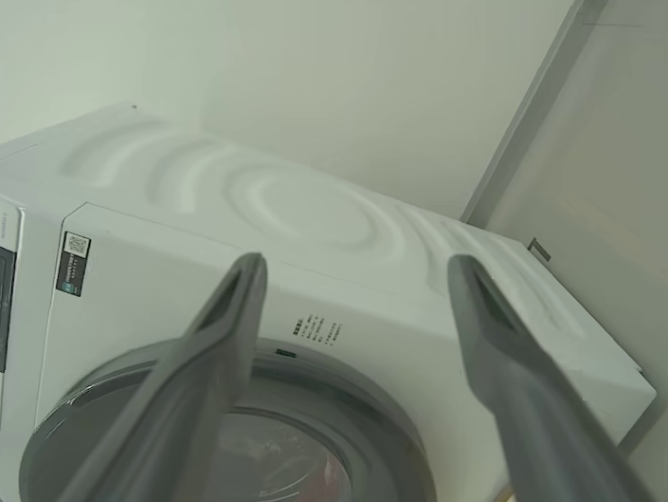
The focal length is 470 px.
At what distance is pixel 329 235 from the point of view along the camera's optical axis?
1.970ft

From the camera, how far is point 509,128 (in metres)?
0.964

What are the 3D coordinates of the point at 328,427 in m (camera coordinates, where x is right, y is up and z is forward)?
(-0.008, -0.205, 0.533)

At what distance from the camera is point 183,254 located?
17.34 inches

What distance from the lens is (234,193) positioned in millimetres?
620

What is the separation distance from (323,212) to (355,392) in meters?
0.294

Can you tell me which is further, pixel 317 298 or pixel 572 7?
pixel 572 7

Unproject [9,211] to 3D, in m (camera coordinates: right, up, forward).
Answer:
(-0.290, 0.035, 0.410)

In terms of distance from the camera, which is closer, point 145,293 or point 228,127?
point 145,293

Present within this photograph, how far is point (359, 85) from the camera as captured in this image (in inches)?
36.37

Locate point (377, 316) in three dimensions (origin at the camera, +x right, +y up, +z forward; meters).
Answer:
(0.043, -0.066, 0.468)

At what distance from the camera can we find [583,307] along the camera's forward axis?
70.5cm

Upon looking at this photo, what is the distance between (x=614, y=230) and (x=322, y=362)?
50.8cm

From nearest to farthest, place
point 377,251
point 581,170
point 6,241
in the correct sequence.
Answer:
point 6,241
point 377,251
point 581,170

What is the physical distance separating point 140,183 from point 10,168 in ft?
0.411

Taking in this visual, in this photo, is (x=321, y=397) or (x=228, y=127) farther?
(x=228, y=127)

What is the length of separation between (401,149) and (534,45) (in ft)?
1.057

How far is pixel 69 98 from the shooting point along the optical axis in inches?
36.47

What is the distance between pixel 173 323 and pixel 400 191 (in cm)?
65.5

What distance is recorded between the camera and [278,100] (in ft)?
3.064

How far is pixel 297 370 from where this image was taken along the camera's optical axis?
0.457 meters

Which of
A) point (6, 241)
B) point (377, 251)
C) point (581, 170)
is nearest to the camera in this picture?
point (6, 241)

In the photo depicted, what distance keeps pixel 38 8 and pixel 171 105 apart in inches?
11.37
